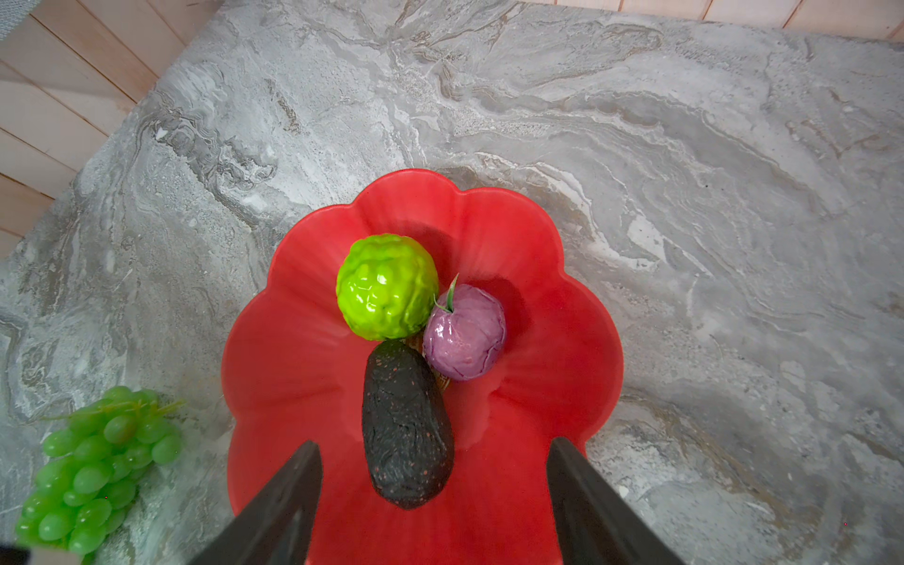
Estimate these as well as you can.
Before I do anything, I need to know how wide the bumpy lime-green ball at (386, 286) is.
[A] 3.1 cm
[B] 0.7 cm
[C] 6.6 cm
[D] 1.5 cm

C

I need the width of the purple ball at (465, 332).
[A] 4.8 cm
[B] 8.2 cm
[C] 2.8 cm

A

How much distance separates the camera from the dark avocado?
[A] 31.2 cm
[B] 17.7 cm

B

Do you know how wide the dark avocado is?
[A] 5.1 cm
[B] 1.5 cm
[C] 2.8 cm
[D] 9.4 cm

A

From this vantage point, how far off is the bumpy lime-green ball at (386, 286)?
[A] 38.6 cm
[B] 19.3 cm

B

